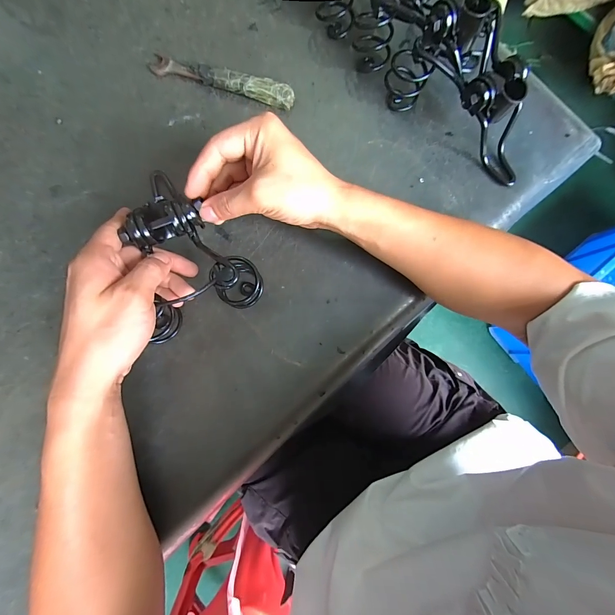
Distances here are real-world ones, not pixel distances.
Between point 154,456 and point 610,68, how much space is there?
152.7cm

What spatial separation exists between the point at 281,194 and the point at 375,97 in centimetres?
22.1

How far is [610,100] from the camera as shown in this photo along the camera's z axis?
1.12 m

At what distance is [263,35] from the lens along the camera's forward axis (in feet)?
1.20

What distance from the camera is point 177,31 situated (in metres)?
0.36

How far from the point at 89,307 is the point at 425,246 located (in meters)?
0.27

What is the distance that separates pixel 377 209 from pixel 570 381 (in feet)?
0.70

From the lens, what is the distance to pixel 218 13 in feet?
1.20

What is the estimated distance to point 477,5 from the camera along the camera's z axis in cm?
28.6

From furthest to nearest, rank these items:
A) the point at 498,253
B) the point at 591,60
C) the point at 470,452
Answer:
the point at 591,60
the point at 470,452
the point at 498,253

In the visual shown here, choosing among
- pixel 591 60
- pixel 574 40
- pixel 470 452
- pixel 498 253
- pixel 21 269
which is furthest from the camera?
pixel 574 40

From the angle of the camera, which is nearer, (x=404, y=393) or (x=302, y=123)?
(x=302, y=123)

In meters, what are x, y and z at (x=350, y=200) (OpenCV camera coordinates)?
(0.036, -0.091, 0.257)

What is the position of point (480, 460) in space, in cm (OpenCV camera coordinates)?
(21.9, 19.3, 38.5)

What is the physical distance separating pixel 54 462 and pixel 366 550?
34.5 centimetres

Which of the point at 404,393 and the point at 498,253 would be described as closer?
the point at 498,253

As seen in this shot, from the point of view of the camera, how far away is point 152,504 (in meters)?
0.30

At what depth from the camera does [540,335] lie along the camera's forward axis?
0.934ft

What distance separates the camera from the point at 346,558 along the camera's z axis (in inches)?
14.35

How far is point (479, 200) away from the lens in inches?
13.54

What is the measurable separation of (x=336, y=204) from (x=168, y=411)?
256mm

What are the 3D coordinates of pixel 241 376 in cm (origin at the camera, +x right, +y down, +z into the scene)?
(-6.8, 7.0, 31.3)

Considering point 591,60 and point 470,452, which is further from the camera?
point 591,60
